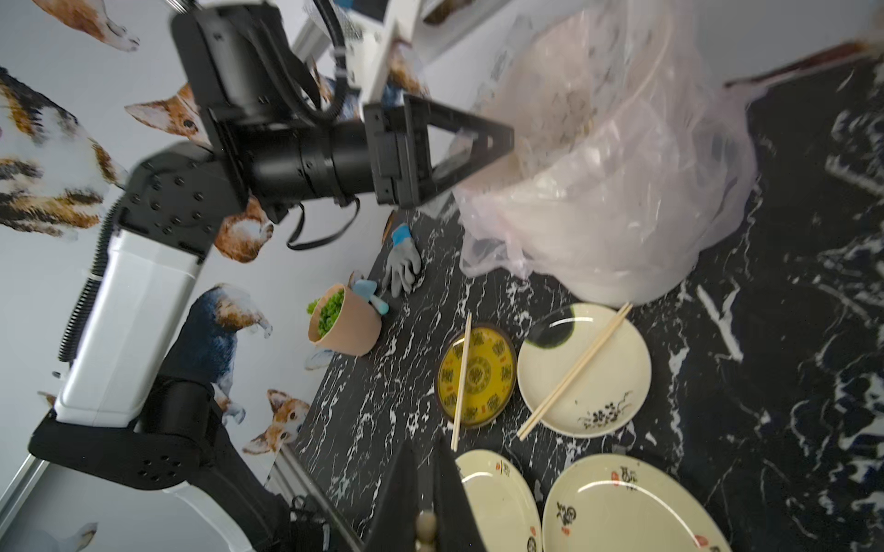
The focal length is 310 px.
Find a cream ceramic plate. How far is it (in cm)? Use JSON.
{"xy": [618, 507], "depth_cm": 29.7}
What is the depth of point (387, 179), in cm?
21.5
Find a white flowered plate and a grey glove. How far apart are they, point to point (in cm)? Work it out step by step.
White flowered plate: at (498, 493), depth: about 7.2 cm
Grey glove: at (403, 261), depth: about 74.6 cm
Offset across the image: about 11.7 cm
Depth offset = 74.6 - 7.2 = 67.4 cm
Distance = sqrt(offset across the image^2 + depth offset^2) = sqrt(11.7^2 + 67.4^2) = 68.4 cm
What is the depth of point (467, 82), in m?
0.592
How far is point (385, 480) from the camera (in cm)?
52.1
